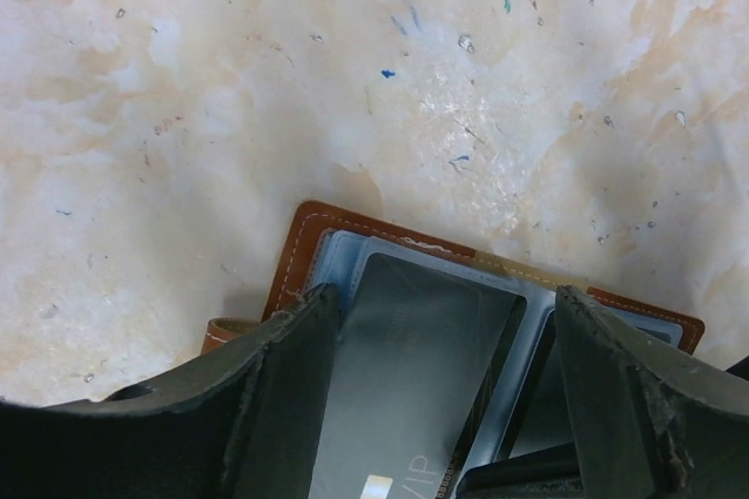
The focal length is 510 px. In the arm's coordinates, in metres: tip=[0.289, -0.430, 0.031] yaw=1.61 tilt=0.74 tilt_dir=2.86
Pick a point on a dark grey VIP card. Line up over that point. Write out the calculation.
Dark grey VIP card: at (425, 321)
Where the gripper would land: (433, 285)
Error right in the image ≈ -0.003 m
Error up in the image ≈ -0.012 m
Image right, in the arm's axes = (cos(yaw), sin(yaw)) = (cos(1.61), sin(1.61)) = (-0.039, 0.999)
Image up, in the arm's axes = (-sin(yaw), cos(yaw)) = (-0.999, -0.039)
Move = error right * image right + error up * image up = -0.003 * (-0.039, 0.999) + (-0.012) * (-0.999, -0.039) = (0.012, -0.003) m
Target = tip + move = (0.289, -0.430) + (0.012, -0.003) = (0.301, -0.433) m
Length of the move = sqrt(0.012^2 + (-0.003)^2) = 0.012 m
Lined up before moving (within 0.02 m)? 0.012 < 0.02, so yes
